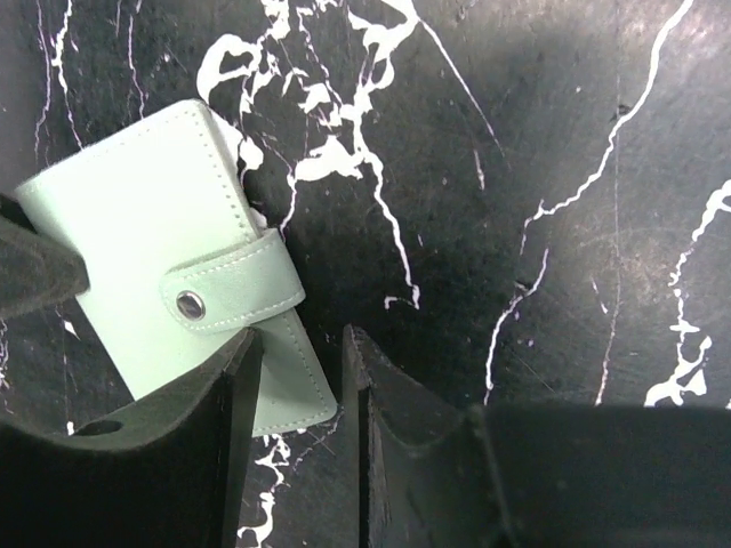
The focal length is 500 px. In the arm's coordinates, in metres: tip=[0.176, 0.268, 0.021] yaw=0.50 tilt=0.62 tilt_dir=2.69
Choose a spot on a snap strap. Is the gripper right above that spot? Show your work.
Snap strap: pixel (233, 290)
Spot straight below the gripper: (299, 336)
Error right in the image ~ -0.016 m
Error up in the image ~ 0.017 m
Image right, in the arm's axes = (cos(yaw), sin(yaw)) = (cos(0.50), sin(0.50)) = (0.878, 0.479)
Image up, in the arm's axes = (-sin(yaw), cos(yaw)) = (-0.479, 0.878)
Move = error right * image right + error up * image up = -0.016 * (0.878, 0.479) + 0.017 * (-0.479, 0.878) = (-0.022, 0.007) m
New position = tip + move = (0.176, 0.268) + (-0.022, 0.007) = (0.154, 0.275) m
Length of the move = sqrt((-0.022)**2 + 0.007**2) = 0.023 m
Lined up (within 0.02 m)? 0.023 >= 0.02, so no
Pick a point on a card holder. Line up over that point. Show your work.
Card holder: pixel (139, 202)
Spot straight below the gripper: (299, 336)
Error right in the image ~ -0.046 m
Error up in the image ~ 0.039 m
Image right, in the arm's axes = (cos(yaw), sin(yaw)) = (cos(0.50), sin(0.50)) = (0.878, 0.479)
Image up, in the arm's axes = (-sin(yaw), cos(yaw)) = (-0.479, 0.878)
Move = error right * image right + error up * image up = -0.046 * (0.878, 0.479) + 0.039 * (-0.479, 0.878) = (-0.059, 0.012) m
New position = tip + move = (0.176, 0.268) + (-0.059, 0.012) = (0.117, 0.280) m
Length of the move = sqrt((-0.059)**2 + 0.012**2) = 0.060 m
Lined up to begin with (within 0.02 m)? 0.060 >= 0.02, so no
